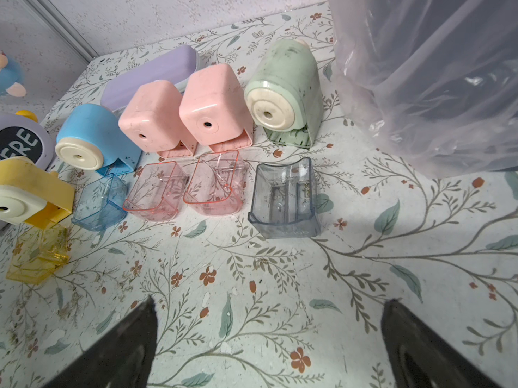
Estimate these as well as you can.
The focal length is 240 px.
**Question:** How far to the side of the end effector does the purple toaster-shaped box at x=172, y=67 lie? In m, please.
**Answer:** Left: 0.16 meters.

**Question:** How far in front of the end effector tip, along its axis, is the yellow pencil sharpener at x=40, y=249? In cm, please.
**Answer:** 19 centimeters.

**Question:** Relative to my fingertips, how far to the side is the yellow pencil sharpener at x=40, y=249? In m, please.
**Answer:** Left: 0.32 meters.

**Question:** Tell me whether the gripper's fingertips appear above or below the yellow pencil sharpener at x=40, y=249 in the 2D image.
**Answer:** Below.

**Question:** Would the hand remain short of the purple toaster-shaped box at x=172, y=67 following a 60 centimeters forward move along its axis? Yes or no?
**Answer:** No.

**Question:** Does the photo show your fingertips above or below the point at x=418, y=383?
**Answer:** Above.

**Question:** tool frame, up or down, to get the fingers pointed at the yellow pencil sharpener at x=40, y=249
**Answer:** Down.

